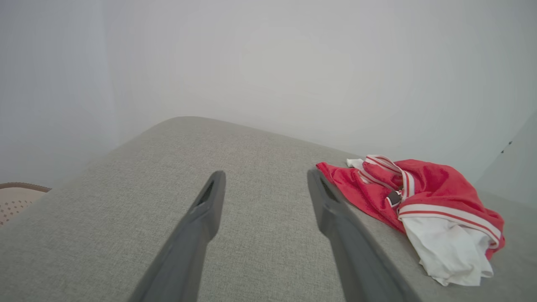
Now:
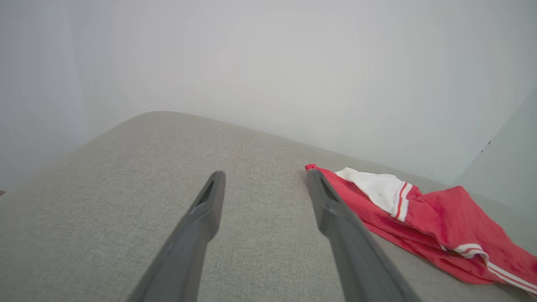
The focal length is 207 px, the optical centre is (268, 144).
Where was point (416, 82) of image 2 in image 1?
[429, 82]
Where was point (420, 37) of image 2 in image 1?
[431, 39]
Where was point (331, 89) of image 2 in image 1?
[344, 92]
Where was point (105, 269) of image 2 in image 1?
[149, 244]
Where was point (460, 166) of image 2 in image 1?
[479, 167]
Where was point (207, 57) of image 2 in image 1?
[226, 66]
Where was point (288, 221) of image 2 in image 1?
[304, 211]
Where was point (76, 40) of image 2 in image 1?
[110, 54]
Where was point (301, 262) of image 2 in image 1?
[316, 245]
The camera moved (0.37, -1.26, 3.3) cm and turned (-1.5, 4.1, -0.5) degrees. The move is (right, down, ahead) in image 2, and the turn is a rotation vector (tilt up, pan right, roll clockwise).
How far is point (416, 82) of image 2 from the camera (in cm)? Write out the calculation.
Same point in image 1: (429, 82)
Lens distortion: small
Without the rotation = (429, 82) rotated by (1.5, -4.1, 0.5) degrees = (408, 81)
Parallax in x = 408 - 416 = -8 px, too small to triangulate
Depth ≈ 58.8 cm
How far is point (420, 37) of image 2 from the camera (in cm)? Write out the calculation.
Same point in image 1: (431, 39)
Lens distortion: small
Without the rotation = (431, 39) rotated by (1.5, -4.1, 0.5) degrees = (411, 39)
Parallax in x = 411 - 420 = -9 px, too small to triangulate
Depth ≈ 53.0 cm
